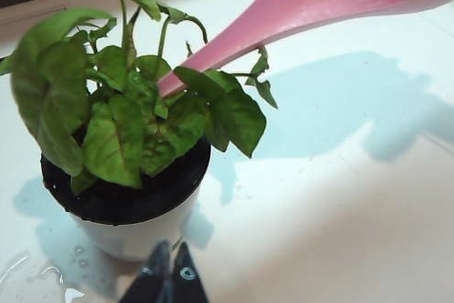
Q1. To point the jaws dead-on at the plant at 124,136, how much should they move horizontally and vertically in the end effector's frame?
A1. Move 4.3 cm to the left and 5.8 cm down.

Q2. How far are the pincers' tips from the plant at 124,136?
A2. Around 14.8 cm to the plant at 124,136.

